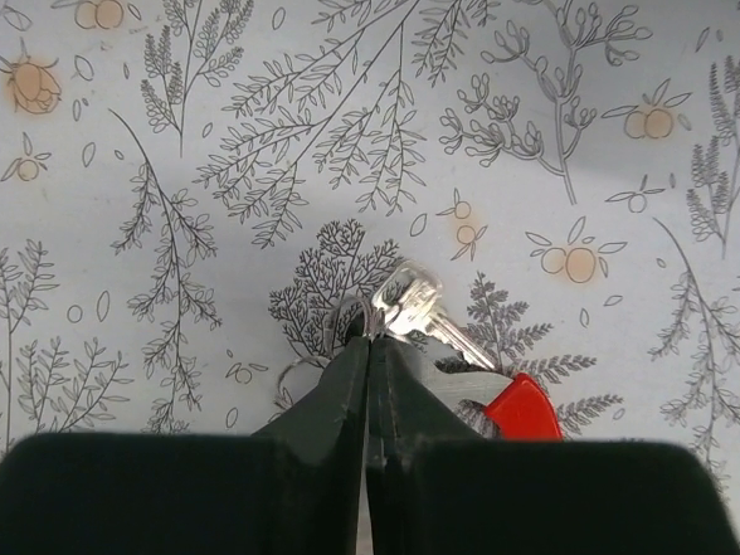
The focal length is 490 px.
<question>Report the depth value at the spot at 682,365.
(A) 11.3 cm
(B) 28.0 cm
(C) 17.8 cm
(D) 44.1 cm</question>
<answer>(C) 17.8 cm</answer>
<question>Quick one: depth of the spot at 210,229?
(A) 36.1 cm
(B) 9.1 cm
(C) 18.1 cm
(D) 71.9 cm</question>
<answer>(C) 18.1 cm</answer>
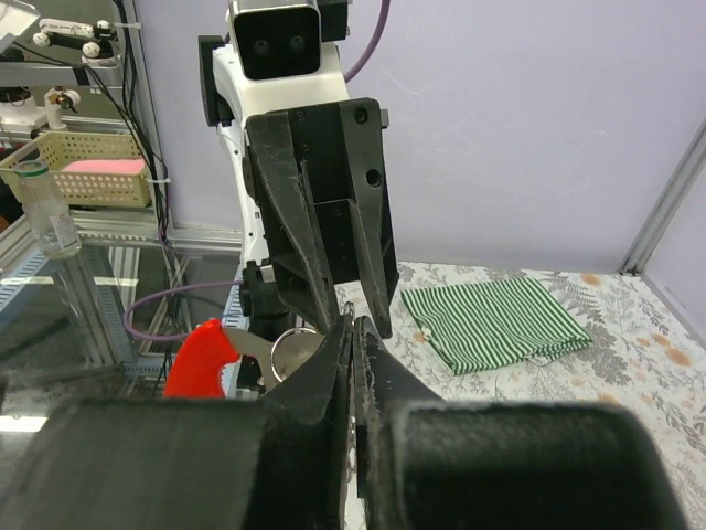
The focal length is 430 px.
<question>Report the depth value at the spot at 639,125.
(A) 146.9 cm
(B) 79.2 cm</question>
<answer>(B) 79.2 cm</answer>
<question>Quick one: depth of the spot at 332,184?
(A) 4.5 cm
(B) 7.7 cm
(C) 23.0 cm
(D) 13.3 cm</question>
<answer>(C) 23.0 cm</answer>
